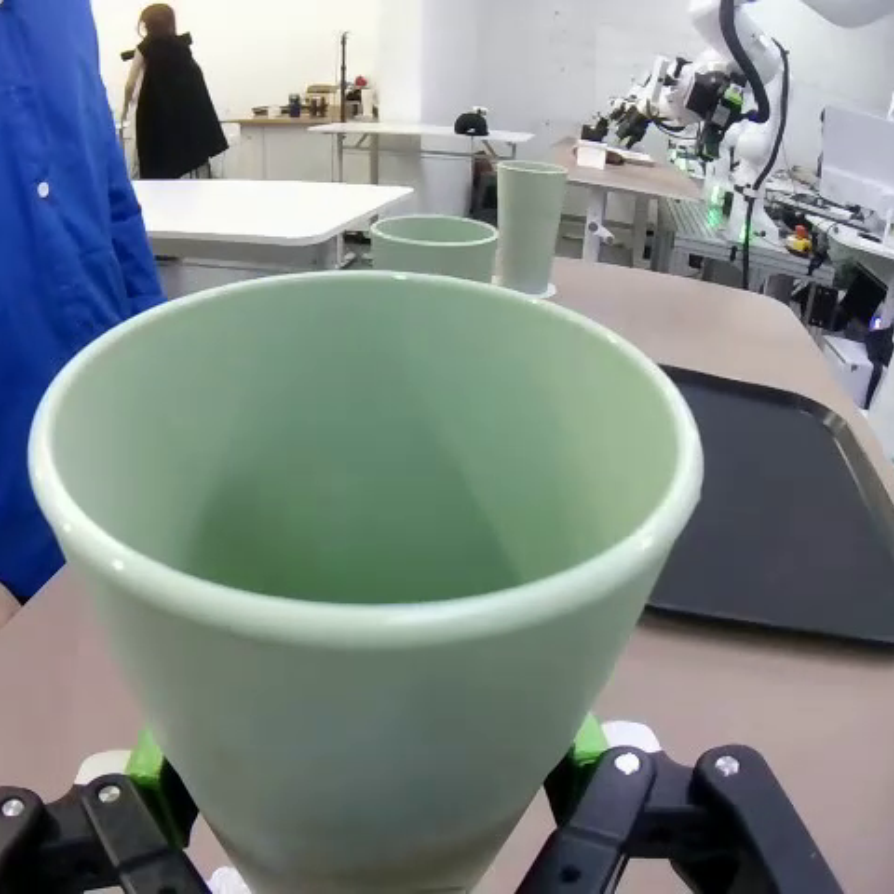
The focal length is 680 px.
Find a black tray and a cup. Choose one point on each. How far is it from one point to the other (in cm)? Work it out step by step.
Black tray: at (796, 544), depth ≈ 40.2 cm
Cup: at (416, 252), depth ≈ 41.1 cm
Gap across the image ≈ 32.7 cm
Depth gap = 41.1 - 40.2 = 0.9 cm
Total distance = √(gap across the image² + depth gap²) = √(32.7² + 0.9²) = 32.7 cm
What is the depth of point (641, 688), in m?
0.311
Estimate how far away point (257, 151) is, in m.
4.161
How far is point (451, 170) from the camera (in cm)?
398.8
